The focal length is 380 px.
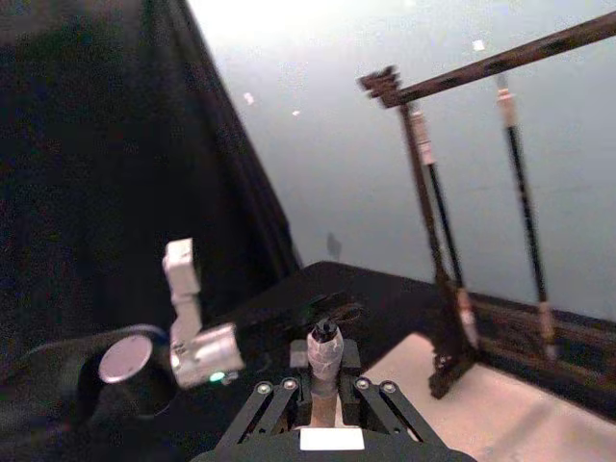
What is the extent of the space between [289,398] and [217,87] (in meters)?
1.004

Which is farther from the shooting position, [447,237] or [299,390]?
[447,237]

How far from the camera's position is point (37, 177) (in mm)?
835

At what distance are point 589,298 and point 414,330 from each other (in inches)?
9.03

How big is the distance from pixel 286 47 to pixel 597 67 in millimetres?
531

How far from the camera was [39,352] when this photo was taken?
1.440ft

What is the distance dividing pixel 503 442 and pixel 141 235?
0.854 m

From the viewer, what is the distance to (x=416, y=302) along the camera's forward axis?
0.652 metres

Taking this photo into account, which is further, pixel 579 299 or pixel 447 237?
pixel 579 299

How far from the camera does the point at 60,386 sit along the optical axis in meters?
0.409

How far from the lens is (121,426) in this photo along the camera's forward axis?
0.635 metres

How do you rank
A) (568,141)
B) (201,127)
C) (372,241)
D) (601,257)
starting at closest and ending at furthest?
(568,141) → (601,257) → (372,241) → (201,127)

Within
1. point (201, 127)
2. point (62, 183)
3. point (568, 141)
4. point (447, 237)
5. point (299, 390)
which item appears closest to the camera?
point (299, 390)

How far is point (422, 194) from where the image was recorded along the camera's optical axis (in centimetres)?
39.5

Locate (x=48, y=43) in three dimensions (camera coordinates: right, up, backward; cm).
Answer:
(-57.2, 41.8, -83.5)

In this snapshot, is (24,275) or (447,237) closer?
(447,237)

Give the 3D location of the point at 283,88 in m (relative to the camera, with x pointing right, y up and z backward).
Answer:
(-0.048, 0.307, -0.809)

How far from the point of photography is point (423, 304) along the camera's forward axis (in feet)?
2.091

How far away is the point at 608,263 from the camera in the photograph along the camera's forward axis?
0.438 m

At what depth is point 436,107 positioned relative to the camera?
530 mm

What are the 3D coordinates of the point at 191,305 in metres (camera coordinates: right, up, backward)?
(-0.114, -0.074, -0.377)

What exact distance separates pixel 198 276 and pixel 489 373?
0.357 meters

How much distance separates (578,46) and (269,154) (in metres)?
0.802
